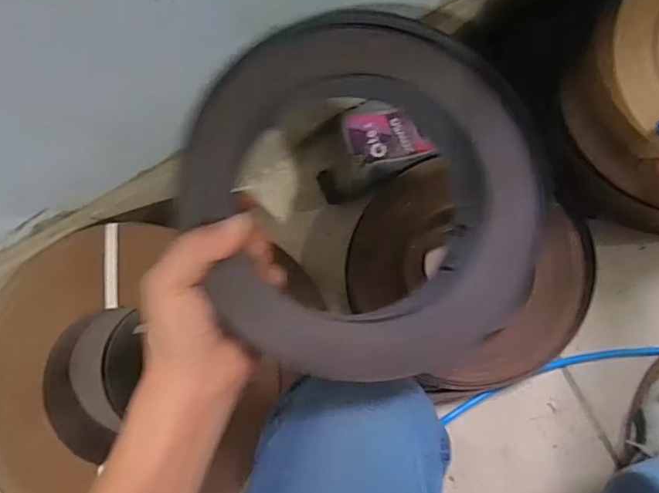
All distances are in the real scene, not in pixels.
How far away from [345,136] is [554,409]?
420 mm

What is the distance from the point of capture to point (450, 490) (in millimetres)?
648

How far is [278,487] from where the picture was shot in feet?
1.231

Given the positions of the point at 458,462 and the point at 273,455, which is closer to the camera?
the point at 273,455

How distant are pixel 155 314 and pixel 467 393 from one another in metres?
0.429

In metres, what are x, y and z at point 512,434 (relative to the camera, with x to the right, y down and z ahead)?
(0.223, 0.229, 0.632)

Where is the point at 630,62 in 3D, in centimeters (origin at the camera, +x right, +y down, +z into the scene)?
(29.1, -17.8, 49.7)

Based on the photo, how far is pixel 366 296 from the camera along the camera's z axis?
2.096 feet

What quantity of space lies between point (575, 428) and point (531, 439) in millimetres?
58

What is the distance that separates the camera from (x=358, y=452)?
367 millimetres

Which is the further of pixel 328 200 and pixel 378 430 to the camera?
pixel 328 200

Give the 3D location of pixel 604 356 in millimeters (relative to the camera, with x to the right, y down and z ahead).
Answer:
(332, 133, 626)

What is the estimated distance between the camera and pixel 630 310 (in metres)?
0.638

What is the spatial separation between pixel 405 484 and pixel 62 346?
403 mm

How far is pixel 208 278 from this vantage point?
12.71 inches

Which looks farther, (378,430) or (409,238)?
(409,238)

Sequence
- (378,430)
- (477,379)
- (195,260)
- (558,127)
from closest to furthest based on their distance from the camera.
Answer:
(195,260)
(378,430)
(558,127)
(477,379)

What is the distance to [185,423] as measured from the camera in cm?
31.9

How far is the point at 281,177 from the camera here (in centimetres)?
67.8

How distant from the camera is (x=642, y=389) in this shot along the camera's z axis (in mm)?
607

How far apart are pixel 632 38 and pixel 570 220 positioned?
0.198m

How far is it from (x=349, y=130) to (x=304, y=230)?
14.2 centimetres

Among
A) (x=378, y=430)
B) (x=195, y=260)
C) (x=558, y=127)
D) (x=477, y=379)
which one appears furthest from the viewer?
(x=477, y=379)
